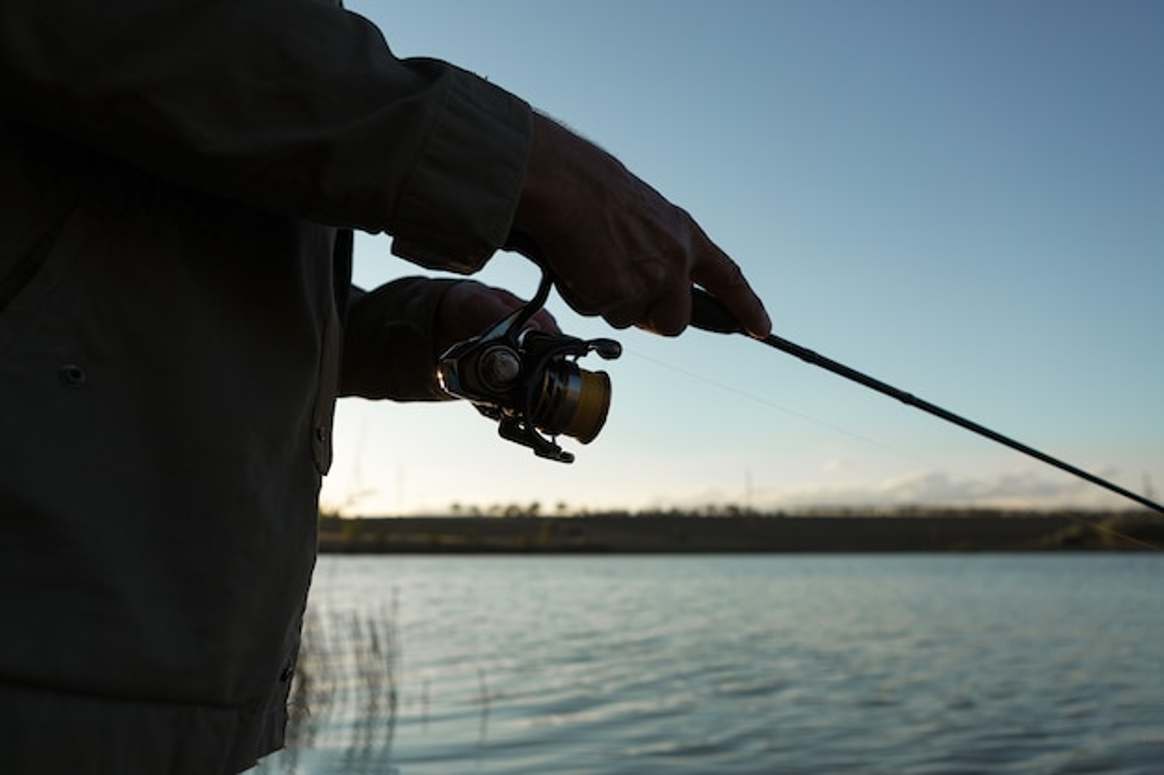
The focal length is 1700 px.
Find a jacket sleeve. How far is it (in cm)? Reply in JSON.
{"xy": [393, 341], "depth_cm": 123.8}
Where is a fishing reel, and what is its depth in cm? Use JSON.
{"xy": [532, 381], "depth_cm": 115.8}
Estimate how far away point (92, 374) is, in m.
0.877
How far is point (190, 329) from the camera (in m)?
0.906
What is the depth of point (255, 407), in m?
0.926
